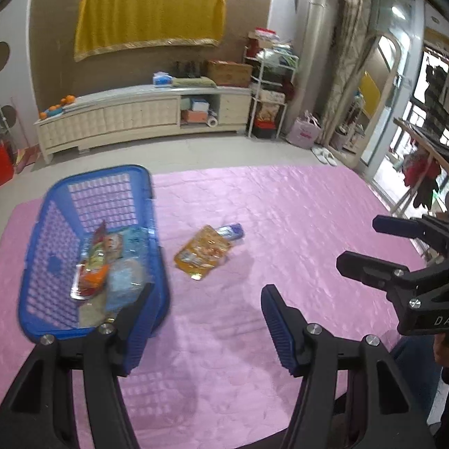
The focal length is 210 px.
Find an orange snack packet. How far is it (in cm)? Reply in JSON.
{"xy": [203, 250], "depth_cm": 35.7}
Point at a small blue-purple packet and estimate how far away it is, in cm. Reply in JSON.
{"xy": [231, 231], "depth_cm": 38.2}
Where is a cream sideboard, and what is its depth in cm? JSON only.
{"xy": [136, 114], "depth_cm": 129.0}
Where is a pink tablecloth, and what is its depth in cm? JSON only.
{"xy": [292, 221], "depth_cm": 44.1}
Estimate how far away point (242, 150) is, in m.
1.504
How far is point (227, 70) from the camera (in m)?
1.266
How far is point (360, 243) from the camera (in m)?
0.412
